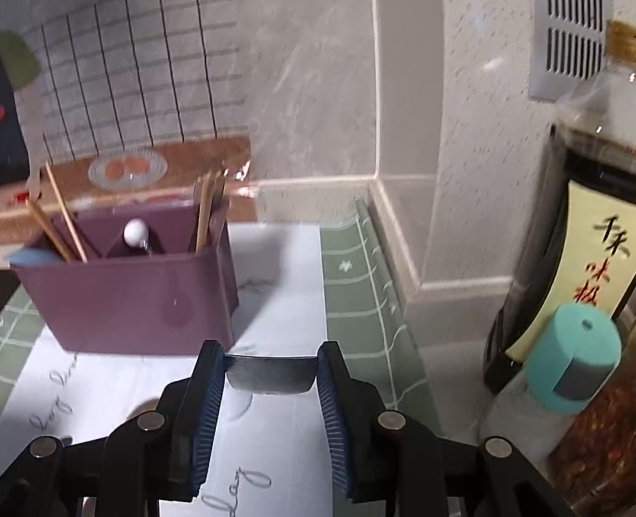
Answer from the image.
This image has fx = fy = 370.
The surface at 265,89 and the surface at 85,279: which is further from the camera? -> The surface at 265,89
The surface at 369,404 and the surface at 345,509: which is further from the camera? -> The surface at 345,509
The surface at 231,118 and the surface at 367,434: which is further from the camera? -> The surface at 231,118
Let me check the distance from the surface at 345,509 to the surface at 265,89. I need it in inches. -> Approx. 15.4 inches
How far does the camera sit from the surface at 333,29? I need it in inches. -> Approx. 12.9 inches
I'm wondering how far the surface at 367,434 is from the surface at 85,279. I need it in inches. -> Approx. 9.6 inches
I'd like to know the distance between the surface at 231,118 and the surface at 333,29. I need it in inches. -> Approx. 6.0 inches
